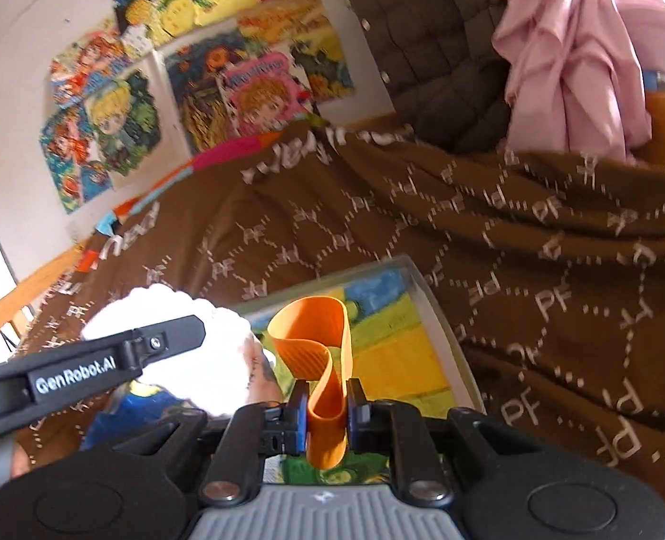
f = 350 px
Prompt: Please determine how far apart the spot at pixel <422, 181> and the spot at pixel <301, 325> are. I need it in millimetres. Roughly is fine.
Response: 330 millimetres

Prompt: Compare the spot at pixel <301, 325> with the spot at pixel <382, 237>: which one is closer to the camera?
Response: The spot at pixel <301, 325>

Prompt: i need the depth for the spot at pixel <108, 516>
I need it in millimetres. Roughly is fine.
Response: 38 millimetres

